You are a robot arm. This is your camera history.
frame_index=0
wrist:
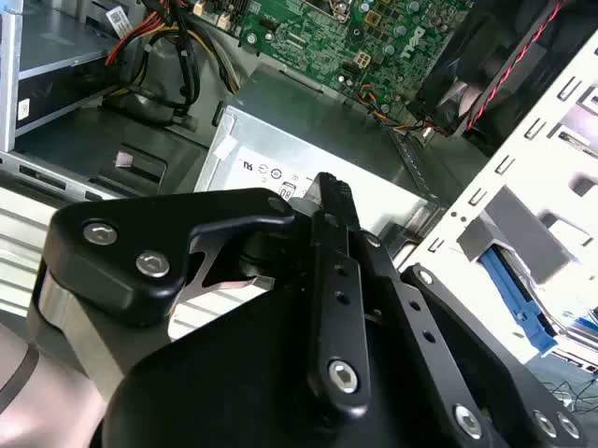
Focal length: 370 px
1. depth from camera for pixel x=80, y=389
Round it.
38 cm
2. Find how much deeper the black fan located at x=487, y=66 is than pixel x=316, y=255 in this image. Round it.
11 cm
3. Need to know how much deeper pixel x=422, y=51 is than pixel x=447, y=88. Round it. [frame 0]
6 cm
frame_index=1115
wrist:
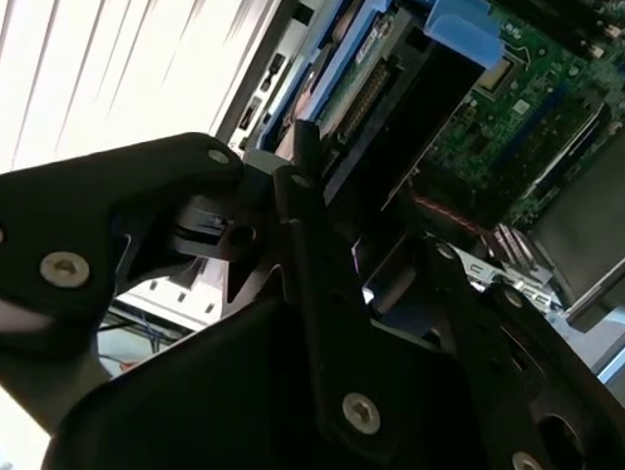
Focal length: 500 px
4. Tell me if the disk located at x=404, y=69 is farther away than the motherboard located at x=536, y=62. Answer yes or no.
no
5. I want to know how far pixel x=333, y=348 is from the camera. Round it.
8 cm
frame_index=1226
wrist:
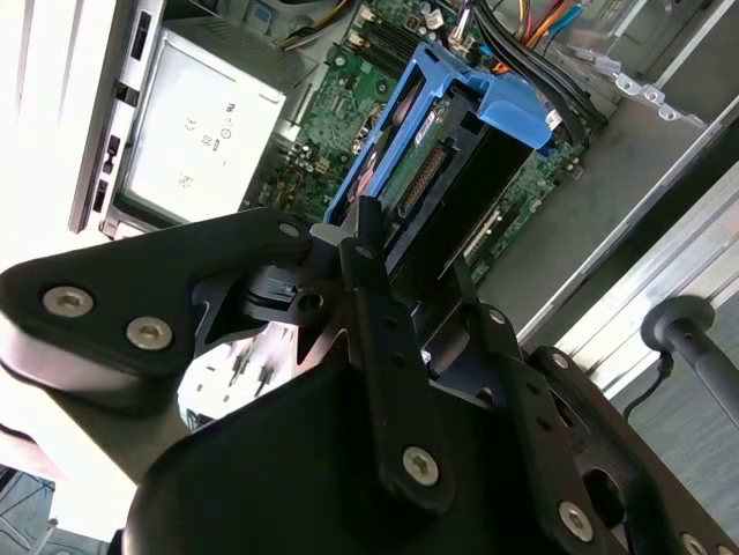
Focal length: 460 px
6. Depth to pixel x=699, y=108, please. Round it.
28 cm
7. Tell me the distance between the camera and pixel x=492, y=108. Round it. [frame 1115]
49 cm
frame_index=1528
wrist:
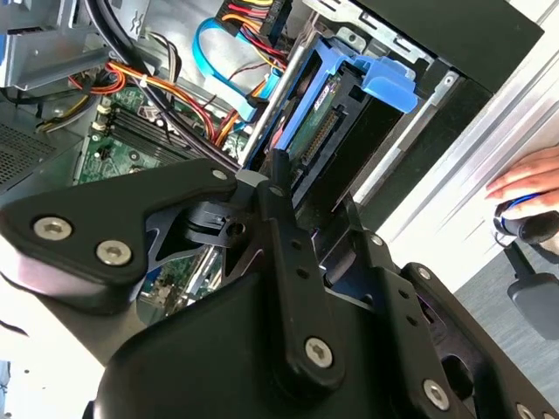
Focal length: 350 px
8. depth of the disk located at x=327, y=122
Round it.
14 cm
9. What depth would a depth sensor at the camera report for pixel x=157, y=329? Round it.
6 cm
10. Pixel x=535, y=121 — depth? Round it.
37 cm
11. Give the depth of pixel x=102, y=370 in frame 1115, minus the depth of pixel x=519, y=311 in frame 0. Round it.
-24 cm
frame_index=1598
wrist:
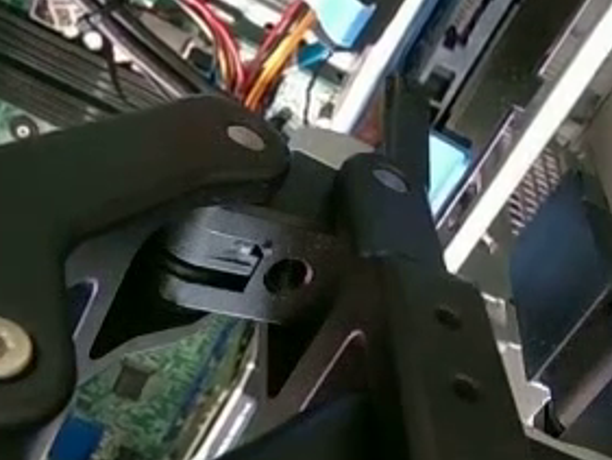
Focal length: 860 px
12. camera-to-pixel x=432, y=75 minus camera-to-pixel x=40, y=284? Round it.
11 cm
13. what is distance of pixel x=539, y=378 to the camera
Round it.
13 cm
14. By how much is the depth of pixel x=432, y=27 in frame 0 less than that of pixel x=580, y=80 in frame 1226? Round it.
11 cm
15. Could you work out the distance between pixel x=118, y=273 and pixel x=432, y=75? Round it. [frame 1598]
11 cm
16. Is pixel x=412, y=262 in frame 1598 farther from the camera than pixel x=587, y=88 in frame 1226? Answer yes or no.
no
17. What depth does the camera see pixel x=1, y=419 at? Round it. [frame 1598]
7 cm
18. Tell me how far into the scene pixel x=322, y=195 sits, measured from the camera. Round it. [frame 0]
14 cm
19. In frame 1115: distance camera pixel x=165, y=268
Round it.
11 cm
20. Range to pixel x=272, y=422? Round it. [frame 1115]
7 cm
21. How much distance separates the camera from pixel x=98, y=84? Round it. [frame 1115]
50 cm
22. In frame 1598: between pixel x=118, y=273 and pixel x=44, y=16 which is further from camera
pixel x=44, y=16
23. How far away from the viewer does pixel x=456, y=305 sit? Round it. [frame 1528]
11 cm
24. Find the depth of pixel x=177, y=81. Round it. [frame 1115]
50 cm
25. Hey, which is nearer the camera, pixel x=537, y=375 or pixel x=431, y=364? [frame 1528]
pixel x=431, y=364
